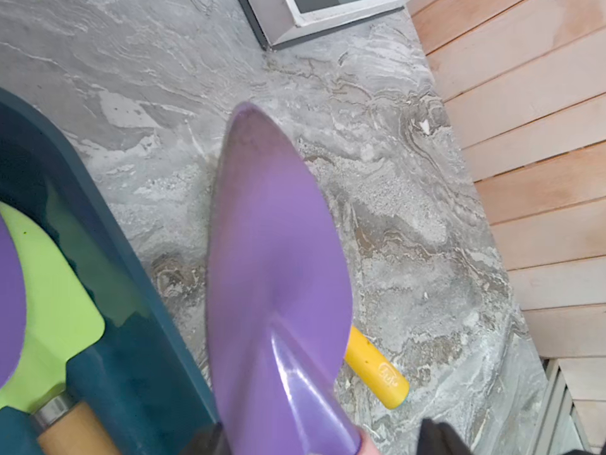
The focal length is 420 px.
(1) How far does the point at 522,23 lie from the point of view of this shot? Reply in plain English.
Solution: From the viewpoint of this photo, the point at 522,23 is 503 millimetres away.
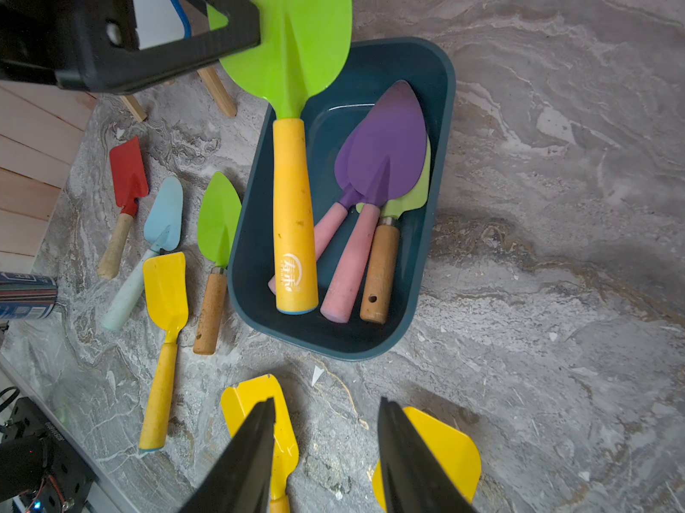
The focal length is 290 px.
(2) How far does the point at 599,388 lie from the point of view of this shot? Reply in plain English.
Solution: From the viewpoint of this photo, the point at 599,388 is 214 millimetres away.
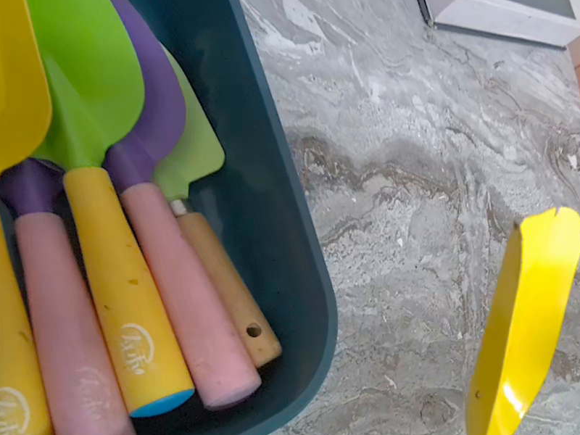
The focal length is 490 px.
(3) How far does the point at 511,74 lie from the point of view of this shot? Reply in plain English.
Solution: From the viewpoint of this photo, the point at 511,74 is 495 millimetres away.
